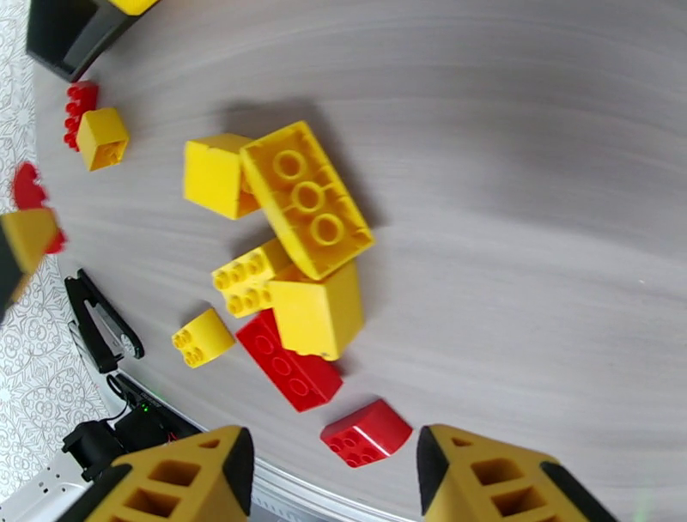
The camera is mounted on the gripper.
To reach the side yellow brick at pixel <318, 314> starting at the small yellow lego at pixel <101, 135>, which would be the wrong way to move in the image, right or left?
Left
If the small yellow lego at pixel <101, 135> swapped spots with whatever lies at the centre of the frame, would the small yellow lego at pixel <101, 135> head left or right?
Right
